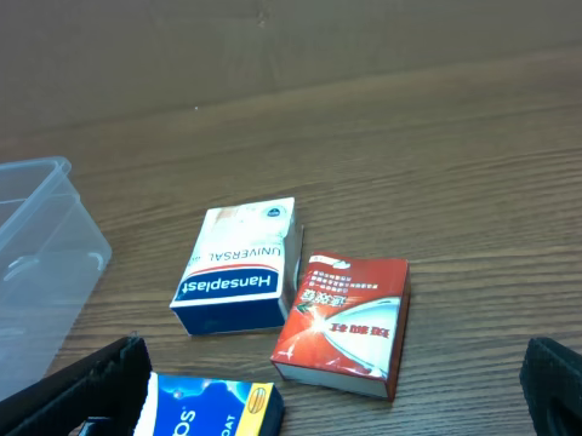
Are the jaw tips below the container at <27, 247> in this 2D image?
Yes.
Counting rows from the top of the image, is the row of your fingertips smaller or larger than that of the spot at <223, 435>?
The row number is smaller for the fingertips.
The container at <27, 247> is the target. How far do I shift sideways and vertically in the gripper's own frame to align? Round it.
It's 21 centimetres left and 6 centimetres down in the gripper's frame.
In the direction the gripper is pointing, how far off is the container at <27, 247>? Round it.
Around 17 centimetres to go.
